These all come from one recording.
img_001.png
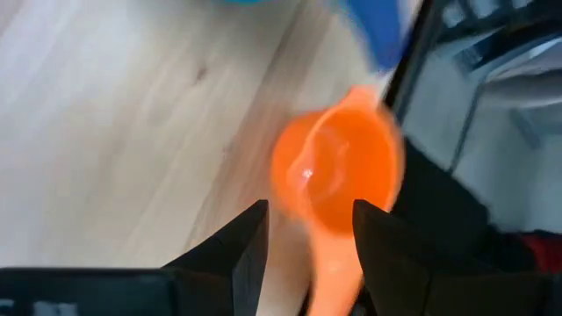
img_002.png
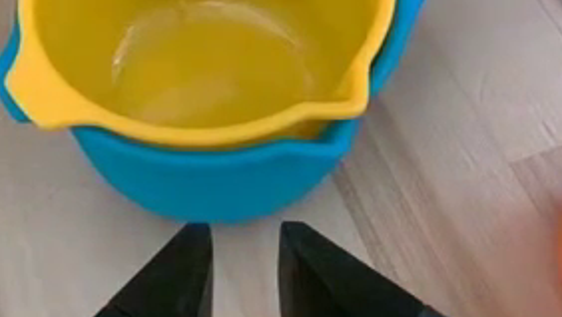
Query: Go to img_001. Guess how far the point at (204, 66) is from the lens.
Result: 137 mm
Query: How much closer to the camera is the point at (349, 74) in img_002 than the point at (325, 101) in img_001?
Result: 54 mm
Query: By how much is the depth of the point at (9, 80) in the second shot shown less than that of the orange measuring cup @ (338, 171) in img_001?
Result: 57 mm
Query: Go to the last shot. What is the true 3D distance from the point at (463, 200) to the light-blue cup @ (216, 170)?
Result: 82 mm
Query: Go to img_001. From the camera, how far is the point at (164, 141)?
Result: 130 mm
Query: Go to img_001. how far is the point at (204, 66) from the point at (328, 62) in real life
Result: 81 mm
